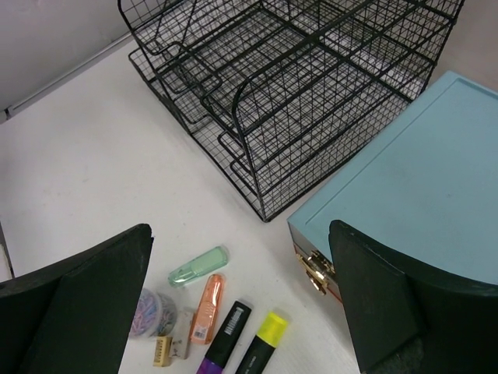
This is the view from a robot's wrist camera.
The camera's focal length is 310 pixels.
Q: If the orange tube at column 206, row 309 stays put, does the gripper need to shift left to align with it?
A: Yes
Q: The yellow highlighter at column 263, row 342 stays put; if you carried the teal box at column 421, row 195 there, would you move it right or left across the image?
A: Left
Q: If you use the yellow highlighter at column 263, row 342 as a reference, is the small staple box at column 163, row 351 on the left or the right in the photo?
A: Left
